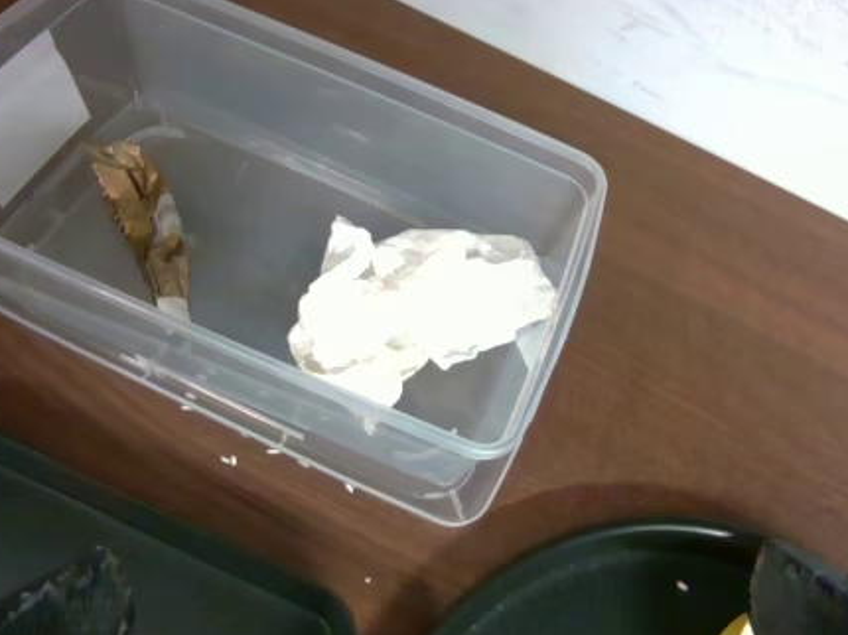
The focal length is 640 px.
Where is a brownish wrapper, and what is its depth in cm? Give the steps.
Pixel: (135, 192)
Endpoints: (129, 240), (178, 216)
Size in the image = sqrt((178 - 129)^2 + (240 - 216)^2) = 55 px
Actual size: about 3.4 cm
Depth = focal length * actual size / size in the image = 640 * 3.4 / 55 = 39.6 cm
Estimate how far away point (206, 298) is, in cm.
38.5
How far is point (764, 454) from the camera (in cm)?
40.9
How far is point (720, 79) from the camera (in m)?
0.48
